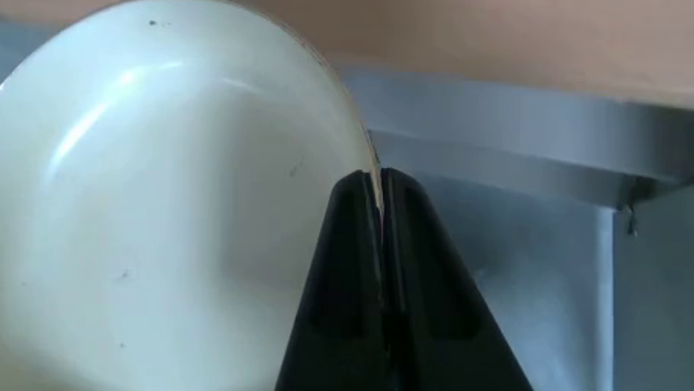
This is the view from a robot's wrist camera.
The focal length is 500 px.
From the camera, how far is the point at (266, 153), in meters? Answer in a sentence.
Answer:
The point at (266, 153) has a depth from the camera of 0.166 m.
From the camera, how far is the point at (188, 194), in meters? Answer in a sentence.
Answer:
The point at (188, 194) has a depth from the camera of 0.174 m.
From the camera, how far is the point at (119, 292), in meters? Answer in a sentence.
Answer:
The point at (119, 292) has a depth from the camera of 0.176 m.
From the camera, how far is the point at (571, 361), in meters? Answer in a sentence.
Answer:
The point at (571, 361) has a depth from the camera of 0.852 m.
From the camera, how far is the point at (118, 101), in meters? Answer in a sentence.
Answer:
The point at (118, 101) has a depth from the camera of 0.179 m.
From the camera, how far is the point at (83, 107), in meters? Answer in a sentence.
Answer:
The point at (83, 107) has a depth from the camera of 0.178 m.
